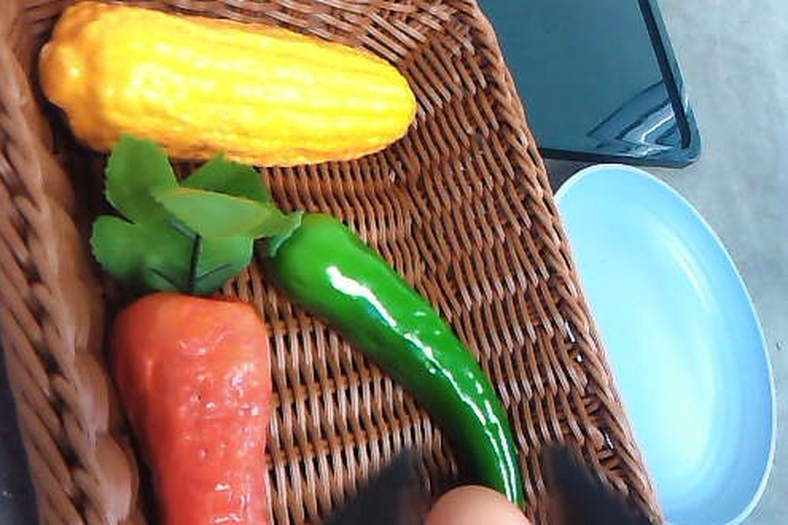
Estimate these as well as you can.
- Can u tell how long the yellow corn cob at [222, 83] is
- 13.0 cm
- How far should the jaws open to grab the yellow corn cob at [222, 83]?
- 4.1 cm
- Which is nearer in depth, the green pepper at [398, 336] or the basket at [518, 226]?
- the green pepper
